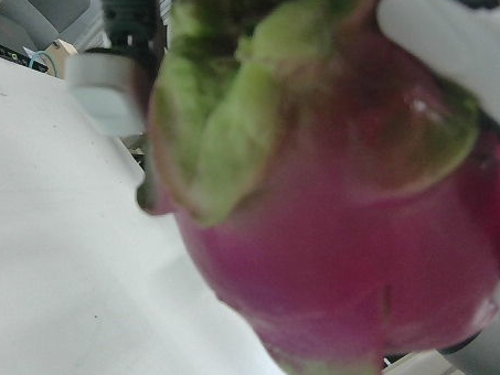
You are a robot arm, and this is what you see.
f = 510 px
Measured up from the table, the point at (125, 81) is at 0.374m.
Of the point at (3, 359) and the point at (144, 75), the point at (144, 75) is higher.
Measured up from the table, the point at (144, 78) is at 0.377m.
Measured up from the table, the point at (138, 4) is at 0.390m.
